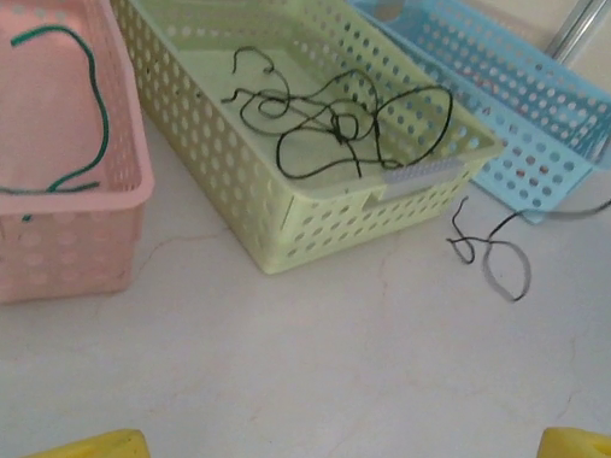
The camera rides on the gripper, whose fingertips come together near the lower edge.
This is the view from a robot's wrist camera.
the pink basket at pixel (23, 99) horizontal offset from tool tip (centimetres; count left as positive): 22.7
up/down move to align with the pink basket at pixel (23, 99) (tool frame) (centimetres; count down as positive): -4.1
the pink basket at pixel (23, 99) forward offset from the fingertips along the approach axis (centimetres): 28.7
